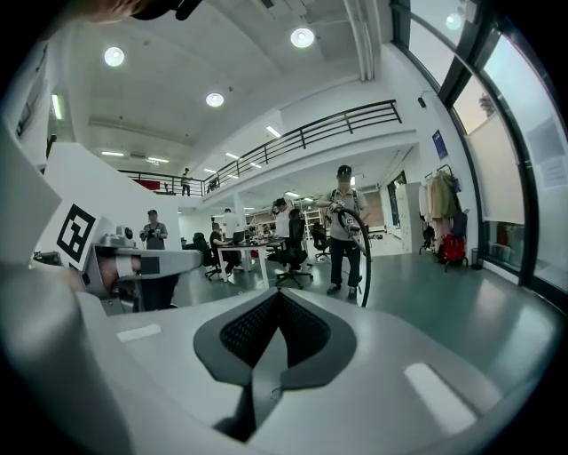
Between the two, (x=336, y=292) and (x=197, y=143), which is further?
(x=197, y=143)

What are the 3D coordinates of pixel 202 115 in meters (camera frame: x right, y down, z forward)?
(-2.996, -4.014, 3.693)

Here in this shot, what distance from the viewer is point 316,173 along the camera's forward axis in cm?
357.0

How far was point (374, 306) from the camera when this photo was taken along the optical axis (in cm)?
109.4

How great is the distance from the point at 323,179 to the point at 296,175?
48.19 inches

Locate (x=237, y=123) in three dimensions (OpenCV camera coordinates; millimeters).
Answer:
(-1672, -3593, 4043)

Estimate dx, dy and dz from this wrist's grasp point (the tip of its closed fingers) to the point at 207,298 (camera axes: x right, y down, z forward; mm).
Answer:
(-1162, 1088, 1623)

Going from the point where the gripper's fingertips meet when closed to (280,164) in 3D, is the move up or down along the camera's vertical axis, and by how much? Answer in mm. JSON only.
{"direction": "up", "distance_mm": 1553}

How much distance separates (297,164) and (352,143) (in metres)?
1.354

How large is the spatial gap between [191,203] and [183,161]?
11.310 feet

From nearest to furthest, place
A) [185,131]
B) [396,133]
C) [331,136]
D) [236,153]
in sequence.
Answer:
[396,133]
[331,136]
[185,131]
[236,153]

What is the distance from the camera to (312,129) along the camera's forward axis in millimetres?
2948

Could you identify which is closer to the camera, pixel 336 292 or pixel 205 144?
pixel 336 292

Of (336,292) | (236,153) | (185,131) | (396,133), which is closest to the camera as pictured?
(336,292)

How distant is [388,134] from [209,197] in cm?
600.0

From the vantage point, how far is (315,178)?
392.5cm

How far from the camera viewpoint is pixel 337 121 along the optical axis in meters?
2.640

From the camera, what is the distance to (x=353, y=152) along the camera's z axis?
2.448 meters

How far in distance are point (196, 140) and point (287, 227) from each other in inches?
244.95

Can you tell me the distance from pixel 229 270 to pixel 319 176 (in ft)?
11.496

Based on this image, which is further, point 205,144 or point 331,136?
point 205,144

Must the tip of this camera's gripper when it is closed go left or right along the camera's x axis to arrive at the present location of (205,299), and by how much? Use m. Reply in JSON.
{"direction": "left", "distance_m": 1.158}

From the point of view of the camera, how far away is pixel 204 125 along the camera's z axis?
423.5 centimetres

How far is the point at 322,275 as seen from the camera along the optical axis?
2.145 meters

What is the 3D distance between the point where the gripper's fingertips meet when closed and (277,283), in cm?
202.0

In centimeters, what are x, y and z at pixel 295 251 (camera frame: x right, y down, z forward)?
(17.5, 39.4, 188.4)

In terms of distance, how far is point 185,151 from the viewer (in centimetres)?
540.2
